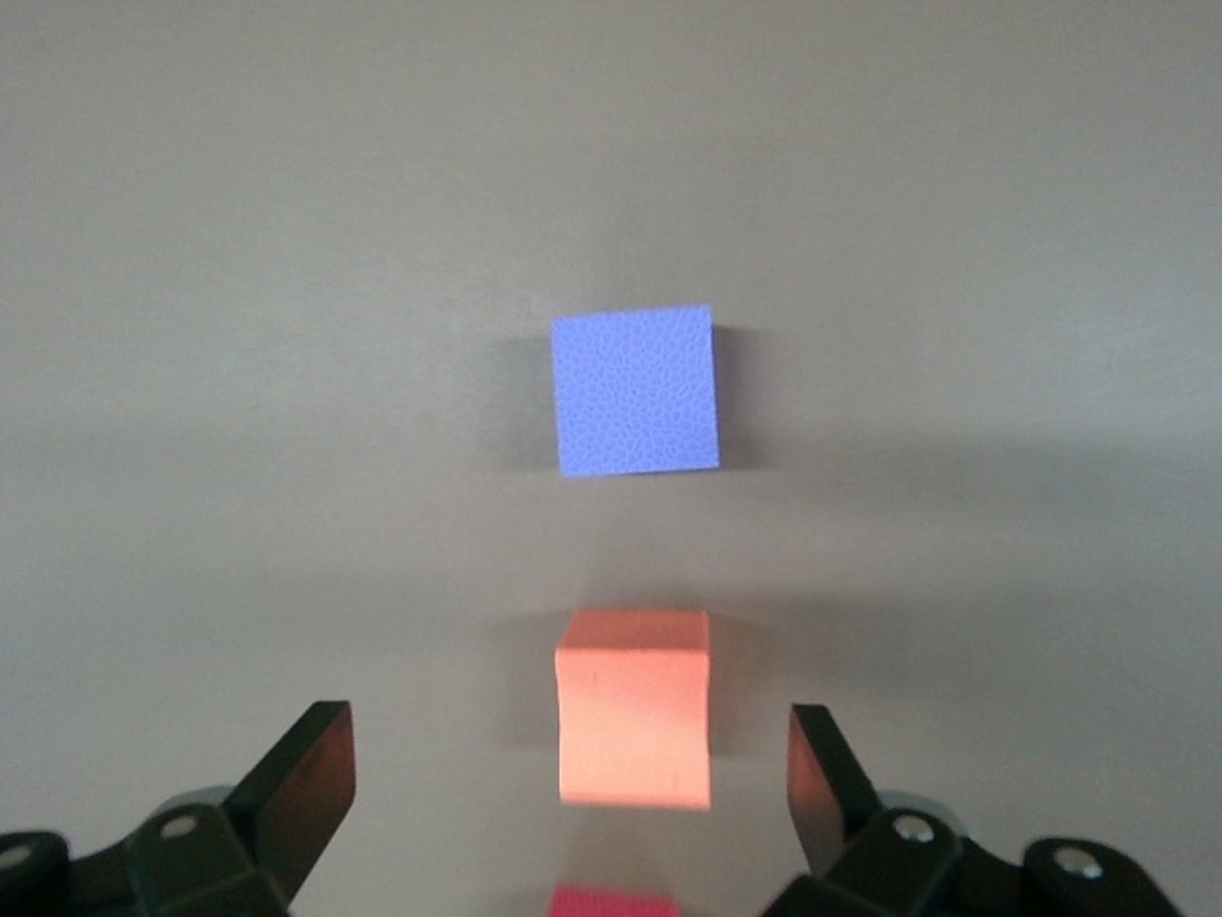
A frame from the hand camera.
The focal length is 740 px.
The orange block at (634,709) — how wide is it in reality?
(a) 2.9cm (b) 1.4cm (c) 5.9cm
(c) 5.9cm
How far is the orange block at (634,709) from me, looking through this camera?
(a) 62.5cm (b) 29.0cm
(b) 29.0cm
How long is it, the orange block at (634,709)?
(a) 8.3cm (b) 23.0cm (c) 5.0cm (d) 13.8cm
(a) 8.3cm
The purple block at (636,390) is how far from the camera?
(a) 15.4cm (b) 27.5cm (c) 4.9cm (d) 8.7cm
(b) 27.5cm
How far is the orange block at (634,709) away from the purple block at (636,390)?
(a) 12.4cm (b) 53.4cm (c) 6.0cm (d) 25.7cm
(a) 12.4cm
